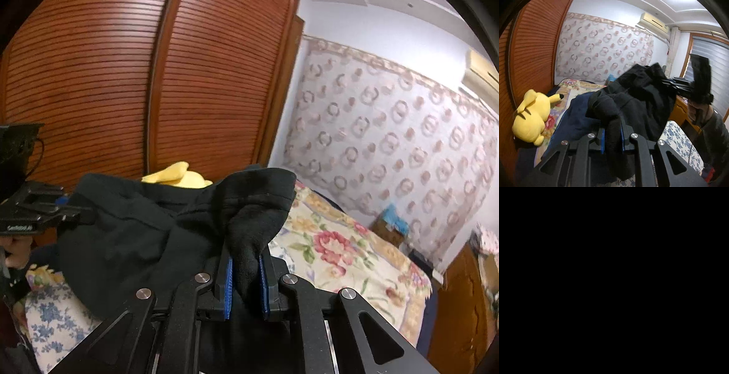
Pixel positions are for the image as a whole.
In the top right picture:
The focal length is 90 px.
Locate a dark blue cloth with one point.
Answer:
(576,114)

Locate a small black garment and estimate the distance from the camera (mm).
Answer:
(643,100), 189 mm

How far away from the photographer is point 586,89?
3.795 feet

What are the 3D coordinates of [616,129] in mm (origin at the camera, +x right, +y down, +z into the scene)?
(4, 35, 88)

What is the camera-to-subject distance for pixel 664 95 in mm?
199

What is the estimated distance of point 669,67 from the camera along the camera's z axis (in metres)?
1.81

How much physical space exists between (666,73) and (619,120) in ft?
7.53

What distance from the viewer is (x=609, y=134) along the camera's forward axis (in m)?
0.09

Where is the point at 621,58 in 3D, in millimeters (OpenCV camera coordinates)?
(189, -839, 1892)

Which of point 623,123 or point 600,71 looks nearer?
point 623,123

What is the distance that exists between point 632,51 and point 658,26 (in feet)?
3.17

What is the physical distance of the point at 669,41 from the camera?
1.69m

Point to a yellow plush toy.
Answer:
(532,116)

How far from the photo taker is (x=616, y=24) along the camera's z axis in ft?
4.82

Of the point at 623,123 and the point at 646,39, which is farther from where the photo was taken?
the point at 646,39

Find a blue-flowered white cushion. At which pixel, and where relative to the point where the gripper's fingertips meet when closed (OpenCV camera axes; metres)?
(680, 138), offset (0.399, 0.217, 0.235)

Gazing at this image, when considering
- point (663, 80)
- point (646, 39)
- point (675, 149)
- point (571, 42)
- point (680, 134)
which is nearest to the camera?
point (663, 80)

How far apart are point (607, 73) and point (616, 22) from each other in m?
1.21

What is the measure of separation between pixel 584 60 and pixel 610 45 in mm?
651

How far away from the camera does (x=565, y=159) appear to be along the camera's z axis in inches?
1.81

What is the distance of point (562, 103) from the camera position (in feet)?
2.27
